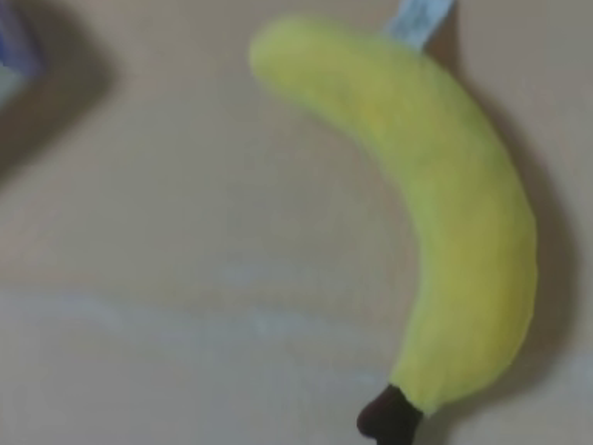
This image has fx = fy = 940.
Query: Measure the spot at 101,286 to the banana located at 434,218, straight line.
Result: 15.0 cm
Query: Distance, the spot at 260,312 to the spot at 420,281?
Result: 7.3 cm
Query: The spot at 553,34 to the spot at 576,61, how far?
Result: 1.4 cm
